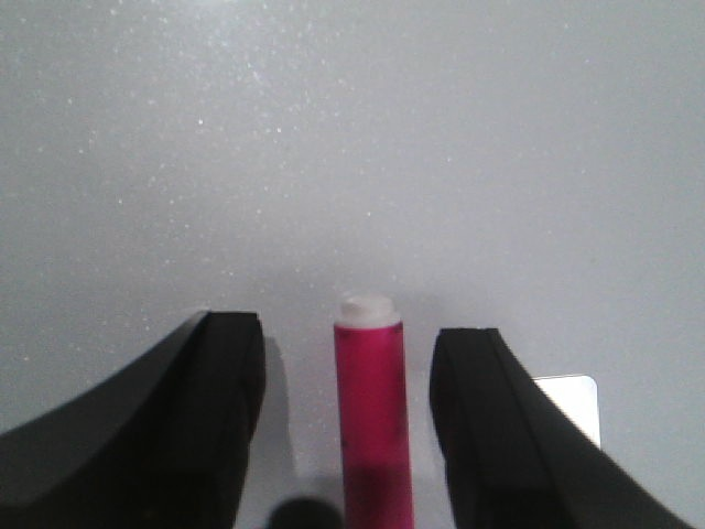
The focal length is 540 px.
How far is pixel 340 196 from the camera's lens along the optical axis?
12.2 cm

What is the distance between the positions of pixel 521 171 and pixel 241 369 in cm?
7.6

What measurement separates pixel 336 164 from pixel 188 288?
4.3 centimetres

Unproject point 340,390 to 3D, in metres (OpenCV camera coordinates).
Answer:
(-0.003, 0.032, 0.114)

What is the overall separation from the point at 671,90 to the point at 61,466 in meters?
0.14

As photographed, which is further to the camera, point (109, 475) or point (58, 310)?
point (58, 310)

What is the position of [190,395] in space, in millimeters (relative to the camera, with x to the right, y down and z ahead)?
(-27, 25, 89)

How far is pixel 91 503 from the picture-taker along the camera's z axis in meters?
0.07

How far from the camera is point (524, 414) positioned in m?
0.09

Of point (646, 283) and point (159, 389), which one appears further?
point (646, 283)

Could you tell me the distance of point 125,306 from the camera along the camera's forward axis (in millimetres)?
119

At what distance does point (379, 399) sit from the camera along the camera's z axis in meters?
0.11

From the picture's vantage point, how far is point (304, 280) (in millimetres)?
122

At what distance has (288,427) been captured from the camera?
12.1cm

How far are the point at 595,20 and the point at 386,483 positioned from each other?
0.373 feet

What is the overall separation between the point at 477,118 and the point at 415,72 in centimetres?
1.8

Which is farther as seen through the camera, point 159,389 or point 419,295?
point 419,295

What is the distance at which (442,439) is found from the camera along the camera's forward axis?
3.95 inches

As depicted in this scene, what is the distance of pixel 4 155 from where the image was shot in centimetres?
11.6

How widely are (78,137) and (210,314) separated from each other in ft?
0.16

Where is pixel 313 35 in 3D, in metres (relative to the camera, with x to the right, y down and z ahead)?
(-0.009, -0.046, 0.122)
